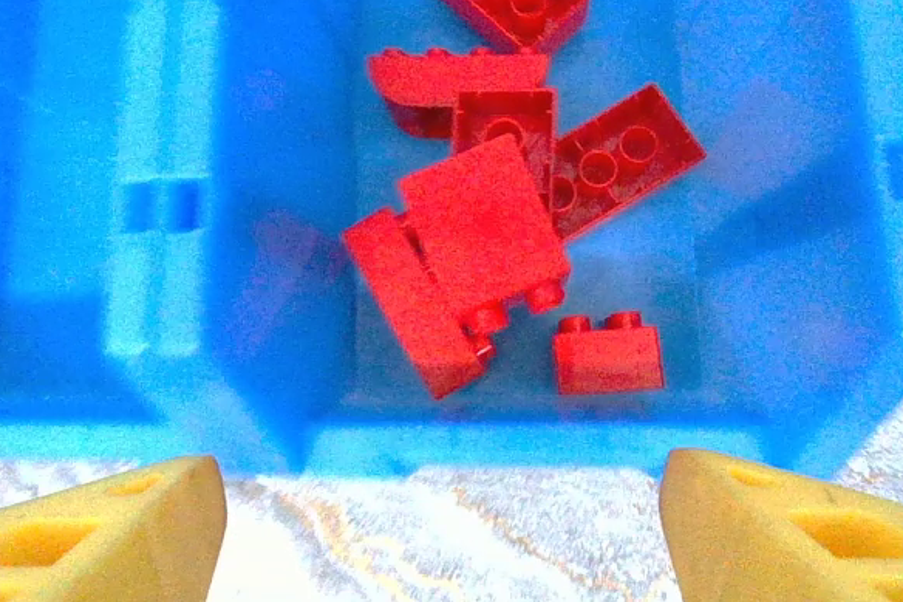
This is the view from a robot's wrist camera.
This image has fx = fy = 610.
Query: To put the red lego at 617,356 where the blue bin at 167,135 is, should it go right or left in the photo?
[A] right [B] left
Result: B
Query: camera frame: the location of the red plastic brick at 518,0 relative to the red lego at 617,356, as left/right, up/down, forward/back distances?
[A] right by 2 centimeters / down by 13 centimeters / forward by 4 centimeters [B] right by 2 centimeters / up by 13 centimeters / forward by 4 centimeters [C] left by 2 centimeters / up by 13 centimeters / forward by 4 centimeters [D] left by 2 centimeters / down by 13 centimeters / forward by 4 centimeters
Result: C
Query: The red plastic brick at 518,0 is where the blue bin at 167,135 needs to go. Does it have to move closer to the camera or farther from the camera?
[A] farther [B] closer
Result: A
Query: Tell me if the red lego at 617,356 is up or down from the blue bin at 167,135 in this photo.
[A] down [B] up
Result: A
